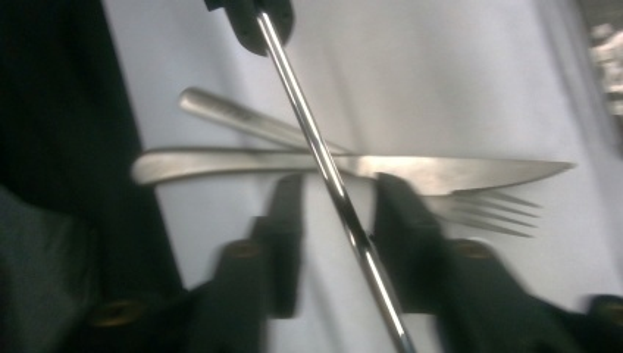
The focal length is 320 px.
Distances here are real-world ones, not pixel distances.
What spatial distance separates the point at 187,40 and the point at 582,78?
236mm

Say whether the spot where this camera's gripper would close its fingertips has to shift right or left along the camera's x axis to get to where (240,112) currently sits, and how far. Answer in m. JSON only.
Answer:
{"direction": "left", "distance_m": 0.046}

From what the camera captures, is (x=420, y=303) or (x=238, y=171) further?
(x=238, y=171)

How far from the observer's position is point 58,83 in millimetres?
193

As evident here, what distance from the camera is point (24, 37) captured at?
7.54 inches

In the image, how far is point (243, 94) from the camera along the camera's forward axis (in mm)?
172

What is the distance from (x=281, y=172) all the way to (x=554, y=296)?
0.568ft

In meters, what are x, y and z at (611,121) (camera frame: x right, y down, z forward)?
(0.185, -0.034, 0.194)

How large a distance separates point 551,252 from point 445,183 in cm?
8.3

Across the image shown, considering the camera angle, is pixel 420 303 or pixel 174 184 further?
pixel 174 184

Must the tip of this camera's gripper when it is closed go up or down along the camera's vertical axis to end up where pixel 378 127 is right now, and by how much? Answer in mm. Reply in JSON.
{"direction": "up", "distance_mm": 37}

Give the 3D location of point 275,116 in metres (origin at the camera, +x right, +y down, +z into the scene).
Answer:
(-0.019, -0.033, 0.173)

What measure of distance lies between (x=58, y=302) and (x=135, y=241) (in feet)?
0.181

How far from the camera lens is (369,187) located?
0.576 feet

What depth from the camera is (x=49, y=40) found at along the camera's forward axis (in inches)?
7.46

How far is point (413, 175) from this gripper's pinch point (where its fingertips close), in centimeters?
7.0

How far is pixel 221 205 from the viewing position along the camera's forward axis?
0.166 meters

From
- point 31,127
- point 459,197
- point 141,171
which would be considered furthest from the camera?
point 31,127

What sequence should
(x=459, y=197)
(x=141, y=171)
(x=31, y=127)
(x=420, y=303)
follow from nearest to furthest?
1. (x=420, y=303)
2. (x=141, y=171)
3. (x=459, y=197)
4. (x=31, y=127)

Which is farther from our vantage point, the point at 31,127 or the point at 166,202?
the point at 31,127

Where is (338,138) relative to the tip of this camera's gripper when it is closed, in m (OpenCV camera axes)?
(0.007, -0.030, 0.064)

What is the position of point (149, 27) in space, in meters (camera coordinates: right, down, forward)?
(-0.086, -0.080, 0.168)

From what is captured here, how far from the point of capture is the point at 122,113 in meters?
0.167

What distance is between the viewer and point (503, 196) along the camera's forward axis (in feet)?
0.605

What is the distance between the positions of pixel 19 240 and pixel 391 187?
0.219m

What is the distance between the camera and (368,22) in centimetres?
18.3

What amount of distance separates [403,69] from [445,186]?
0.232ft
